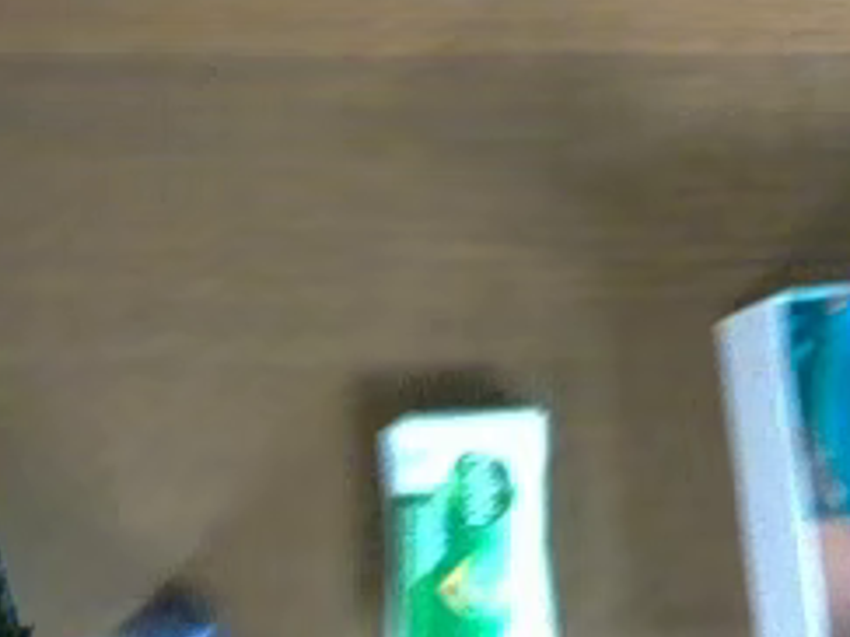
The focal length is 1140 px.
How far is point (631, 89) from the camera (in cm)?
48.7
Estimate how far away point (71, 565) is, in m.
0.430
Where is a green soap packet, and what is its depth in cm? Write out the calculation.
Location: (470, 614)
Edges: (386, 542), (543, 542)
Size in the image = 543 - 386 = 157 px
Actual size ≈ 5.7 cm
Depth = focal length · actual size / size in the image = 1140 · 5.7 / 157 = 41.4 cm
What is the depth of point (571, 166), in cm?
47.8
